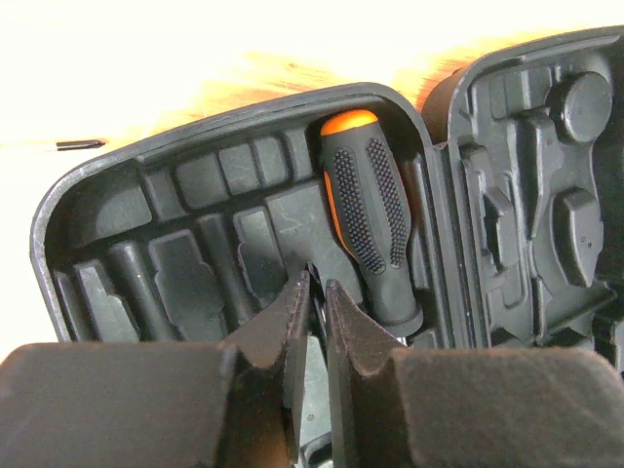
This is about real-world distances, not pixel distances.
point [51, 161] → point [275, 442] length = 0.12 meters.
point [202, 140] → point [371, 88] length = 0.06 meters.
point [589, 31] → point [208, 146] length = 0.18 meters.
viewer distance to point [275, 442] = 0.07 meters.
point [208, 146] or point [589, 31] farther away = Point [589, 31].
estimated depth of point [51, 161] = 0.13 meters.
